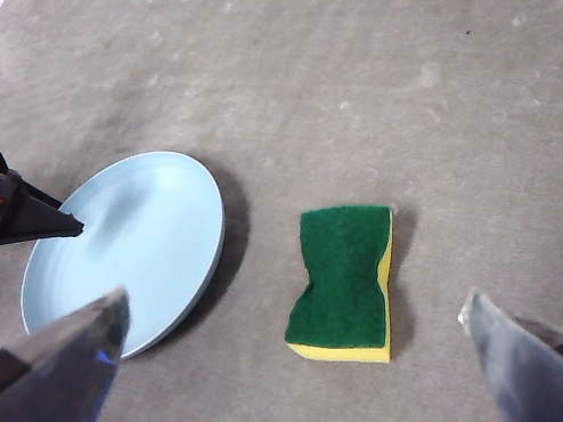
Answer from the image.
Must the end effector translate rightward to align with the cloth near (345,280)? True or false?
true
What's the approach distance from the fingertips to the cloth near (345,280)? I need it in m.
In the pointing direction, the distance still to close between the jaws and the cloth near (345,280) is 0.181 meters.
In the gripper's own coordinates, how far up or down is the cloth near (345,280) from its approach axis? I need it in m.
The gripper's vertical error to the cloth near (345,280), expressed in its own frame, is 0.097 meters down.
